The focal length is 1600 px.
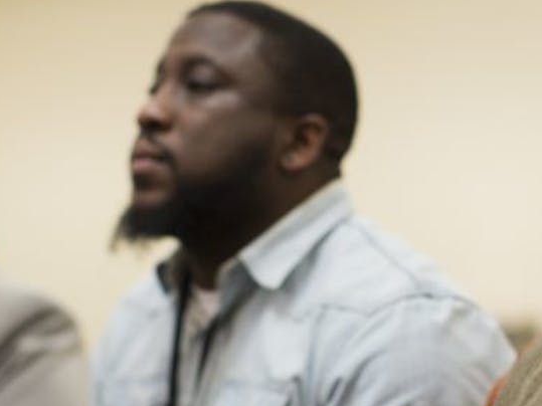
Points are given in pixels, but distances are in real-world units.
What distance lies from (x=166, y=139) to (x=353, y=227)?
31 centimetres

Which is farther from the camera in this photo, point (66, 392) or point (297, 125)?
point (66, 392)

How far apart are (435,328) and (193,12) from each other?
68 cm

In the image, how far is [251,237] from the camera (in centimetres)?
241

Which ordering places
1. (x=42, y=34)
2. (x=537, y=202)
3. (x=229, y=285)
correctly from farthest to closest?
(x=42, y=34) → (x=537, y=202) → (x=229, y=285)

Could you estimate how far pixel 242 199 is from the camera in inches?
94.3

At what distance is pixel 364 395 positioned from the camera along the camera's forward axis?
2.11 metres

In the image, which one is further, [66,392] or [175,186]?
[66,392]

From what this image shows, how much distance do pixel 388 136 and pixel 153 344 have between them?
5507mm

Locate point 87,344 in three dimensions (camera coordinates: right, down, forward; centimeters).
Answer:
(-98, 76, 872)

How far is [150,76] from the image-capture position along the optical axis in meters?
8.47

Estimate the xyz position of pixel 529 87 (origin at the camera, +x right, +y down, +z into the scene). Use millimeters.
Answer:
(1214, -543, 7498)

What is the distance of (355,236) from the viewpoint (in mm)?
2367

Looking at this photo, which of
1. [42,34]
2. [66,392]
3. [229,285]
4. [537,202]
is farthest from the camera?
[42,34]

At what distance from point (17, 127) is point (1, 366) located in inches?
240

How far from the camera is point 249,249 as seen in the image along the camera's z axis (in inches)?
91.4

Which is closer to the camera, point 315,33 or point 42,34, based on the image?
point 315,33

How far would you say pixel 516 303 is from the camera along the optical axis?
7451 millimetres

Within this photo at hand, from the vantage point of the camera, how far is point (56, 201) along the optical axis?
884cm

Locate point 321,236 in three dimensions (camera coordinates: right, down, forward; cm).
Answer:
(7, 5, 236)

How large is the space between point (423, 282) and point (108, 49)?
660 cm

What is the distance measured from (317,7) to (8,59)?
196 centimetres

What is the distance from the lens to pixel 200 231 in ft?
7.82
